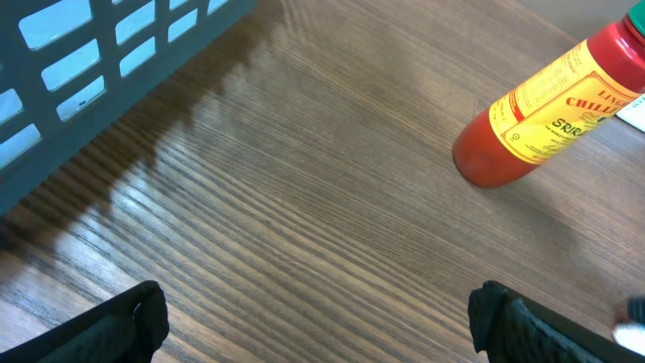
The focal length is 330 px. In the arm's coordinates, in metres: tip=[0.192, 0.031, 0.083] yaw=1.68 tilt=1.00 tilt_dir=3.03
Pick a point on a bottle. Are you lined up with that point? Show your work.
Bottle: at (590, 84)
Spot straight below the gripper: (263, 327)
Error right in the image ≈ 0.163 m
Error up in the image ≈ 0.129 m
Image right, in the arm's axes = (cos(yaw), sin(yaw)) = (cos(1.68), sin(1.68)) = (-0.109, 0.994)
Image up, in the arm's axes = (-sin(yaw), cos(yaw)) = (-0.994, -0.109)
Move = error right × image right + error up × image up = 0.163 × (-0.109, 0.994) + 0.129 × (-0.994, -0.109) = (-0.146, 0.148) m
Goal = tip + move = (0.192, 0.031) + (-0.146, 0.148) = (0.046, 0.179) m
Distance to move = √((-0.146)² + 0.148²) = 0.208 m
Lined up (within 0.02 m)? 0.208 ≥ 0.02, so no
